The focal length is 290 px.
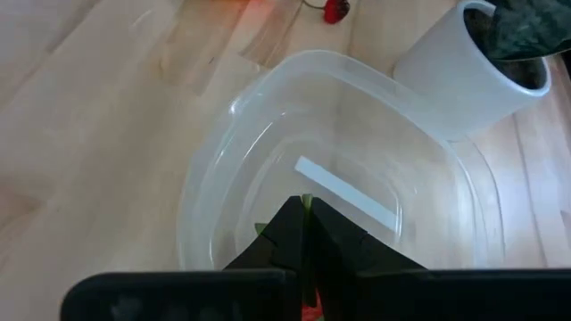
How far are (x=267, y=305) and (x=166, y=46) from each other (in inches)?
8.08

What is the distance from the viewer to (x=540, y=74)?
0.739ft

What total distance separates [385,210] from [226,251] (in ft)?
0.377

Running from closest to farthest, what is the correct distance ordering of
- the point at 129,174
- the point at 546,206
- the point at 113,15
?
1. the point at 129,174
2. the point at 113,15
3. the point at 546,206

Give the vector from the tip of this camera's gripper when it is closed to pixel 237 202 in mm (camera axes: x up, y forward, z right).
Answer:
(-7, 62, -37)

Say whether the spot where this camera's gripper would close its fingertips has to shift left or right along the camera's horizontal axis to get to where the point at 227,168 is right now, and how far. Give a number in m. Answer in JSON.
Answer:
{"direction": "left", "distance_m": 0.045}

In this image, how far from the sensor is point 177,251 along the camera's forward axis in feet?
0.499

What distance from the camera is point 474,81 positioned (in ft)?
0.685

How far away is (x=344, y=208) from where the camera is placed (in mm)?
194

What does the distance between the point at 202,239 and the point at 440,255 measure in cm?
16.7

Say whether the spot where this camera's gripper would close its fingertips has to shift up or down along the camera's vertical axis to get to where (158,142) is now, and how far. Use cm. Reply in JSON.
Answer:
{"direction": "up", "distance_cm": 2.9}

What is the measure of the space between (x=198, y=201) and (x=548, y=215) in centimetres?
32.1

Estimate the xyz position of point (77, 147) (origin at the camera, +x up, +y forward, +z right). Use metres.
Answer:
(0.007, 0.155, -0.111)

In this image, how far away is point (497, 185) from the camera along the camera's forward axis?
10.40 inches

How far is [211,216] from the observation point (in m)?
0.164

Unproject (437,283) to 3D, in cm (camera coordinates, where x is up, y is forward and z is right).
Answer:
(-1.5, 3.5, 1.9)

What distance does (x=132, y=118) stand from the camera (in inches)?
6.75

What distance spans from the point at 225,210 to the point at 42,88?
0.122 m

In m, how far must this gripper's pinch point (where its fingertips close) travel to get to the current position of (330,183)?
0.091

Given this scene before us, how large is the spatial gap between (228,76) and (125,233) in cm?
12.2

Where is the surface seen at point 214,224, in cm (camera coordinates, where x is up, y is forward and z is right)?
(-3.6, 16.3, -3.9)

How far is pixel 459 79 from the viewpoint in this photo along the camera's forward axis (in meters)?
0.214

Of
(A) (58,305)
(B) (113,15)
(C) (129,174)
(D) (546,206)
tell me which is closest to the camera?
(A) (58,305)

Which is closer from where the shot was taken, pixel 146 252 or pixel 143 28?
pixel 146 252

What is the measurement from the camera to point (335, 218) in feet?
0.280

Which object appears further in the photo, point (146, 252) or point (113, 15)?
point (113, 15)
